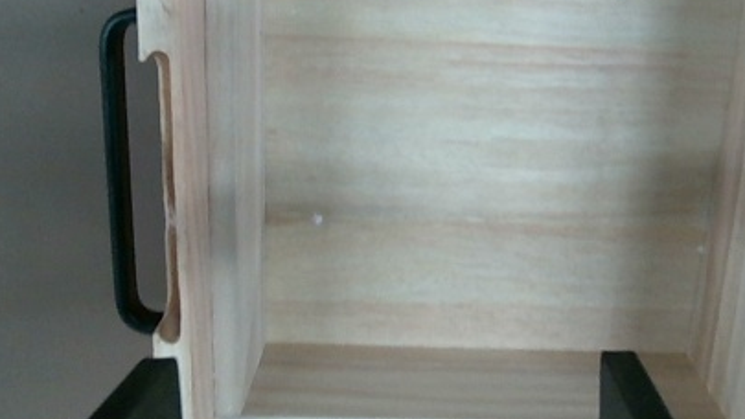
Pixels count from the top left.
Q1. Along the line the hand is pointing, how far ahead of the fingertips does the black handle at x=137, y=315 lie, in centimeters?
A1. 18.8 cm ahead.

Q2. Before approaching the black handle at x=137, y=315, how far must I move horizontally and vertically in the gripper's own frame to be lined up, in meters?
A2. Shift 0.141 m left and 0.088 m down.

